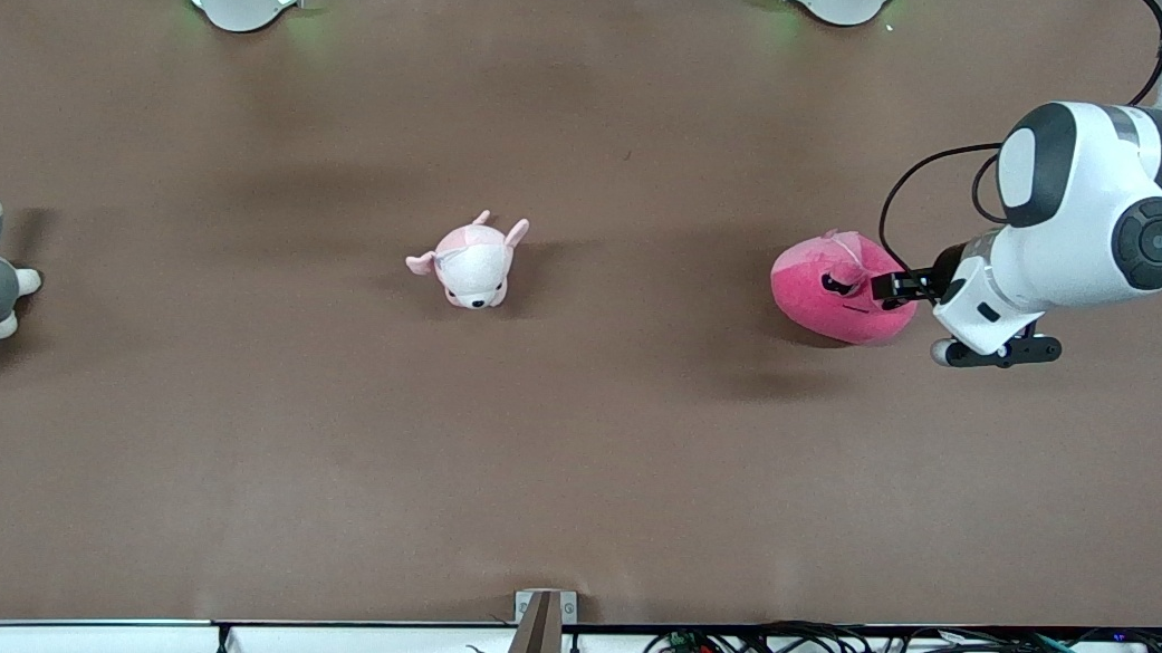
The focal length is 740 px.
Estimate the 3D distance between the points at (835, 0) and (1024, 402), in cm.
69.4
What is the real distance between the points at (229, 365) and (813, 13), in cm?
111.8
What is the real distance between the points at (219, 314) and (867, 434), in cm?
96.4
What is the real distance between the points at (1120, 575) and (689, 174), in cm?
78.4
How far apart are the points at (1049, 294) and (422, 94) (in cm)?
93.2
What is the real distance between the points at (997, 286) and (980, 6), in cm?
83.8
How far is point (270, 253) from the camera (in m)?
1.149
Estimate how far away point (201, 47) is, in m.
1.288
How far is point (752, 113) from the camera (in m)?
1.219
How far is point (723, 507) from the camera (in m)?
1.002
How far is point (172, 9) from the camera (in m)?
1.304
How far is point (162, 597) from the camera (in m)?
0.979
